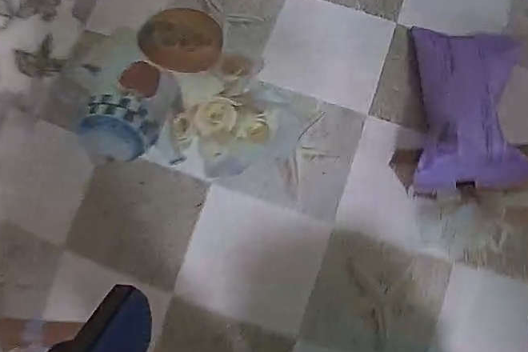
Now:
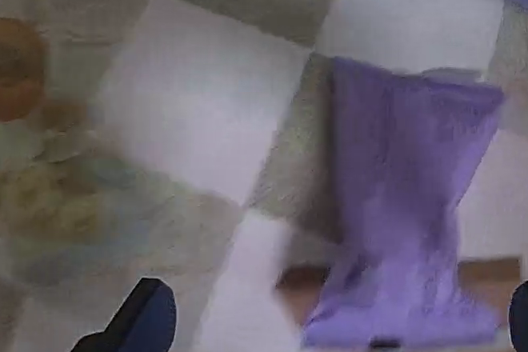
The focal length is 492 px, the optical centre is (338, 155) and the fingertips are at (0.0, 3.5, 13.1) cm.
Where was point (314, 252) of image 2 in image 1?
[412, 140]
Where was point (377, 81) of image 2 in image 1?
[440, 39]
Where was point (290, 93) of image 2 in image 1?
[386, 48]
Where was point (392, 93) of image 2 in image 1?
[450, 42]
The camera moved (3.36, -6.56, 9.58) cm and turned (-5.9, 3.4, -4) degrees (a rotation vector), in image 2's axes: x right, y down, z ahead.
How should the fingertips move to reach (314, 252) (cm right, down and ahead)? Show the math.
Same point in image 1: (412, 140)
Lens distortion: small
With the camera's turn undone = (412, 140) rotated by (5.9, -3.4, 4) degrees = (385, 93)
Disparity in y = 93 - 252 = -159 px
Pixels from centre = 93 - 155 = -62 px
Depth = (focal length × move down - pixels from centre × move ahead) / disparity = (492 × (-6.56) - (-62) × 9.58) / (-159) = (-3227.52 - (-593.96)) / (-159) = -2633.56 / (-159) = 16.6 cm
Right of the camera = (x - centre x) × depth / focal length = (314 - 338) × 16.6 / 492 = -0.8 cm
Down from the camera = (y - centre y) × depth / focal length = (252 - 155) × 16.6 / 492 = 3.3 cm
Offset = (right, down, depth) - fingertips = (-0.8, 3.3, 16.6) - (0.0, 3.5, 13.1) = (-0.8, -0.2, 3.5) cm
Would the fingertips close on that exact spot? no
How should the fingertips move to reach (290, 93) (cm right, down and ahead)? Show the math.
Same point in image 1: (386, 48)
Lens distortion: small
With the camera's turn undone = (386, 48) rotated by (5.9, -3.4, 4) degrees = (367, -3)
Disparity in y = -3 - 93 = -96 px
Pixels from centre = -3 - 155 = -158 px
Depth = (focal length × move down - pixels from centre × move ahead) / disparity = (492 × (-6.56) - (-158) × 9.58) / (-96) = (-3227.52 - (-1513.64)) / (-96) = -1713.88 / (-96) = 17.9 cm
Right of the camera = (x - centre x) × depth / focal length = (290 - 338) × 17.9 / 492 = -1.7 cm
Down from the camera = (y - centre y) × depth / focal length = (93 - 155) × 17.9 / 492 = -2.3 cm
Offset = (right, down, depth) - fingertips = (-1.7, -2.3, 17.9) - (0.0, 3.5, 13.1) = (-1.7, -5.8, 4.8) cm
Would the fingertips close on that exact spot? no
